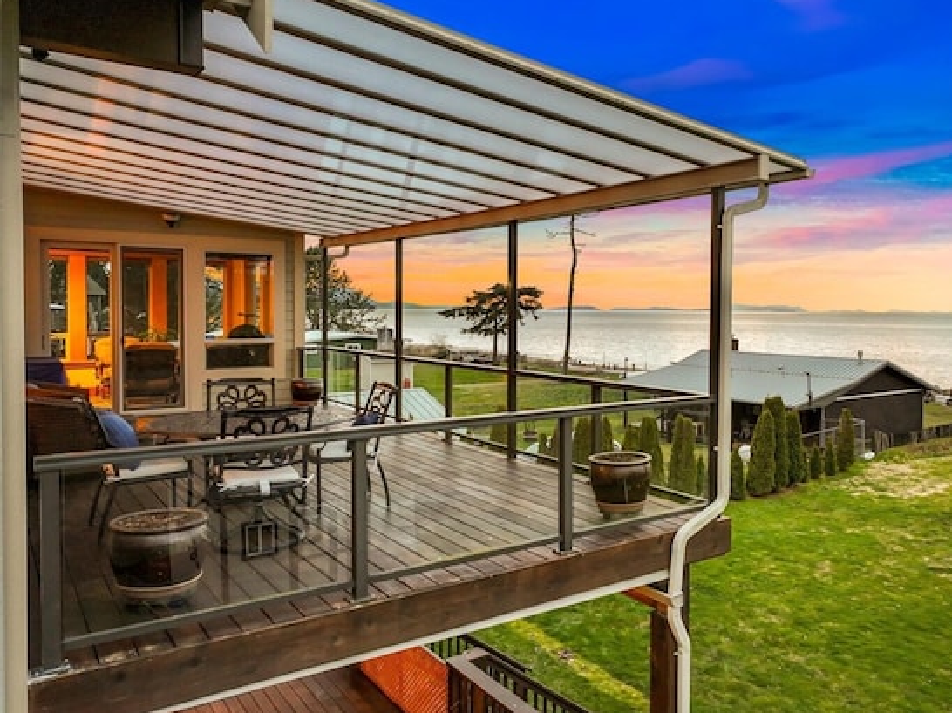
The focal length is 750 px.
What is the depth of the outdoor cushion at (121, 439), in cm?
485.2
